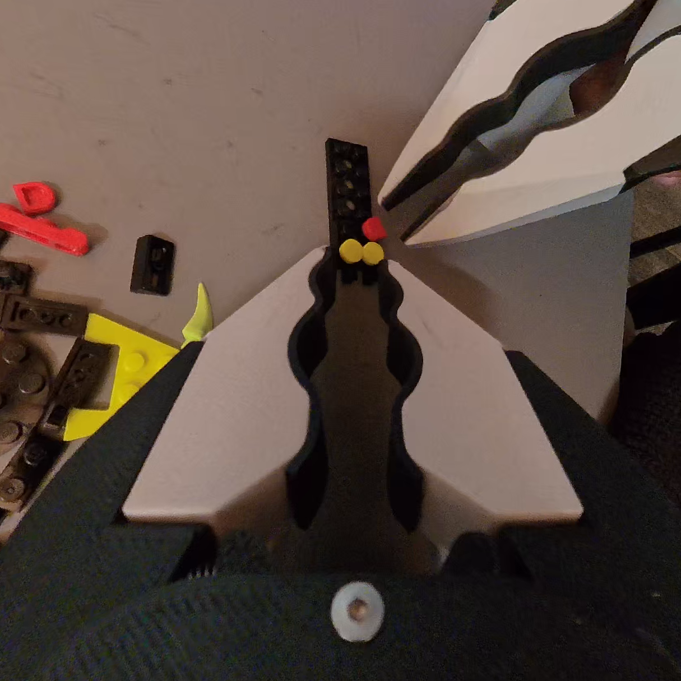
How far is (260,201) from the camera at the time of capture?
0.147m

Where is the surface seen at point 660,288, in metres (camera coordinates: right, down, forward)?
(0.272, -0.045, 0.363)

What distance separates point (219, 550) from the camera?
2.62 inches

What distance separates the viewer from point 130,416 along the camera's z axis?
82mm

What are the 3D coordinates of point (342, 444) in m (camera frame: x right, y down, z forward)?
(0.001, 0.032, 0.147)

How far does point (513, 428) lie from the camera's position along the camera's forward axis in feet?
0.253

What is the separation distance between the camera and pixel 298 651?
0.165 feet

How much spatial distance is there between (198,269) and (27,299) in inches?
1.63

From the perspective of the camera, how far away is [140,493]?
0.231ft

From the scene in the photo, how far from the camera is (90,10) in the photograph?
0.132 meters

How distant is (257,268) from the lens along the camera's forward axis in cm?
14.4

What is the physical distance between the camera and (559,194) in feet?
0.399

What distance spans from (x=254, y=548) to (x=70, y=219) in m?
0.105

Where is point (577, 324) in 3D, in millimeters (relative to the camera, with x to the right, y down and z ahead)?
(112, -8, 206)
